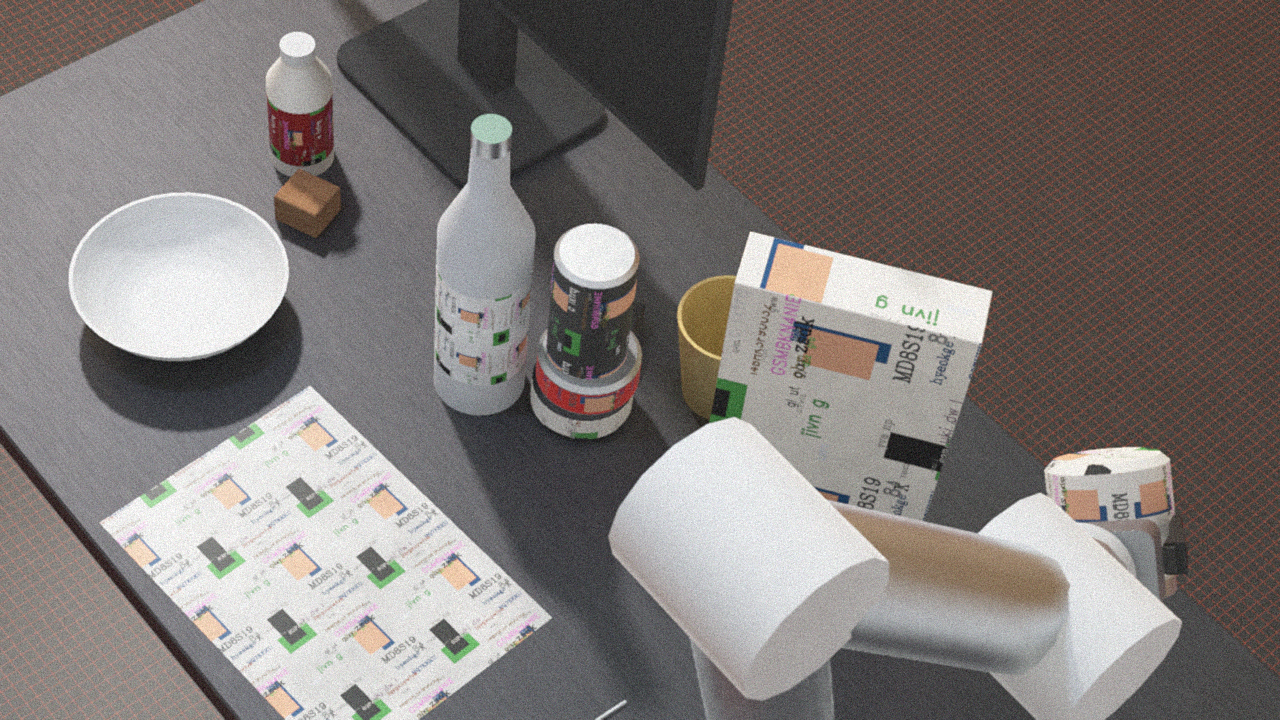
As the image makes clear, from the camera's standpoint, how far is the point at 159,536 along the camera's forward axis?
178.8 centimetres

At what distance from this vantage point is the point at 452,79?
2.112m

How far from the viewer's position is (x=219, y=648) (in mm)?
1731

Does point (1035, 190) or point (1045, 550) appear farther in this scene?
point (1035, 190)

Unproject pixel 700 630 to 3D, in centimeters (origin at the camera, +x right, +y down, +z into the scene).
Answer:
(3.0, 13.5, 113.9)

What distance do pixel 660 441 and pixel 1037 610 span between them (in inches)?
26.09

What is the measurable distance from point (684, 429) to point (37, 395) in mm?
531

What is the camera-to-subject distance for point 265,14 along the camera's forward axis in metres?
2.158

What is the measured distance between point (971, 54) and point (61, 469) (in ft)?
5.616

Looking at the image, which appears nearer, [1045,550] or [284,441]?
[1045,550]

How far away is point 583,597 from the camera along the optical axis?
5.863 ft

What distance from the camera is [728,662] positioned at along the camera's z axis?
44.49 inches

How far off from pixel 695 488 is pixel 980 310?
542 mm

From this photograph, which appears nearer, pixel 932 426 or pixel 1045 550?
pixel 1045 550

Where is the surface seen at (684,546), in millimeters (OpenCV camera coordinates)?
(22, 93, 1135)

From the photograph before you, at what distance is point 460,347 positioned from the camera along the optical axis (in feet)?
5.981

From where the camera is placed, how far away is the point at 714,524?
3.708ft
